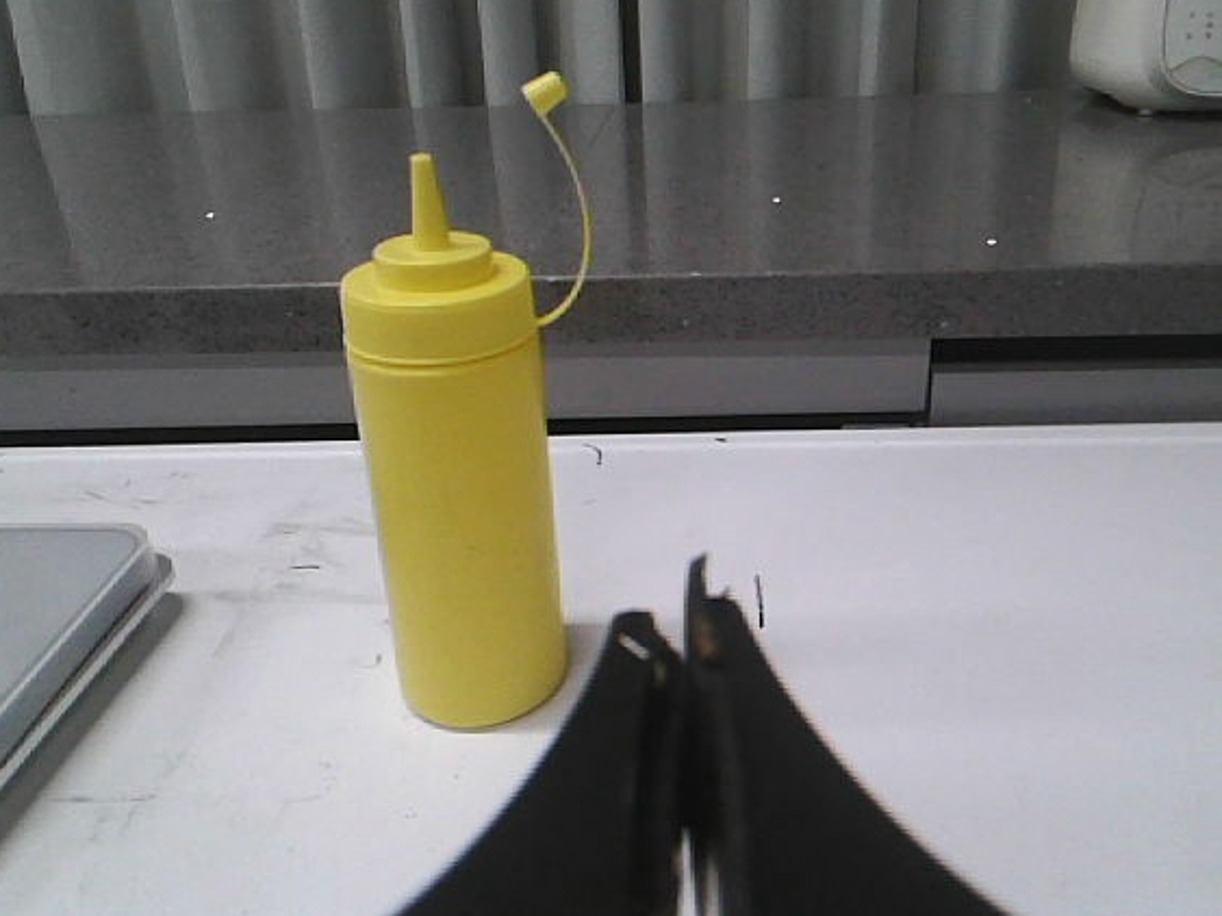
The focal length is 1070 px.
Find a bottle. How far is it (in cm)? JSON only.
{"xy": [441, 328], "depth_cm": 32.5}
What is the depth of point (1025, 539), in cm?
49.0
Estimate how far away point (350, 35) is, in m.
1.141
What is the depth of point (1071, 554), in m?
0.477
